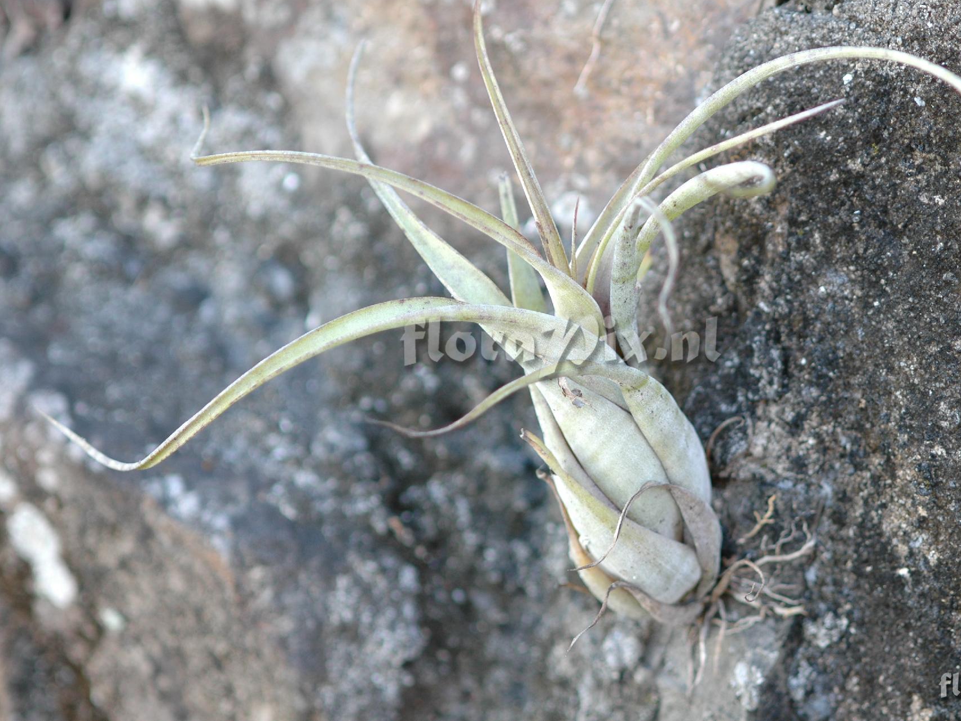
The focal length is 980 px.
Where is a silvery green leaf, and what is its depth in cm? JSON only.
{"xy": [421, 232], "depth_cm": 16.5}
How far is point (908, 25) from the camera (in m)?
0.17
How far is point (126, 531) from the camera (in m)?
0.22
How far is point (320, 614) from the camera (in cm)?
21.3
